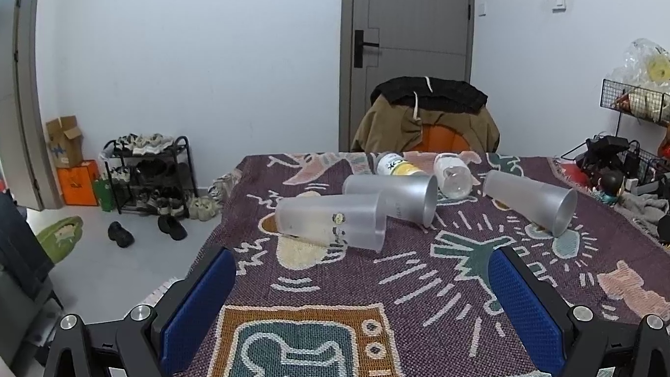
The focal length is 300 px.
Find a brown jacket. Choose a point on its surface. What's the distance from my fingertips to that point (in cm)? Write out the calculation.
Where the fingertips would meet: at (359, 237), depth ≈ 13.1 cm
Brown jacket: at (388, 127), depth ≈ 122.9 cm
Forward = object depth − fingertip depth = 122.9 − 13.1 = 109.8 cm
Right of the fingertips ≈ 11.6 cm
Down from the fingertips ≈ -16.5 cm
Total distance = √(forward² + right² + down²) = √(109.8² + 11.6² + (-16.5)²) = 111.6 cm
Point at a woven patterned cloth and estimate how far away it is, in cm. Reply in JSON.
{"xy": [331, 351], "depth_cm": 25.2}
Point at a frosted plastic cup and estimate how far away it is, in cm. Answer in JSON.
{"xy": [547, 204], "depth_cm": 42.3}
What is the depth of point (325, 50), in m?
1.734
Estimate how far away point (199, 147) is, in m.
1.797
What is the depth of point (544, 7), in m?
1.103
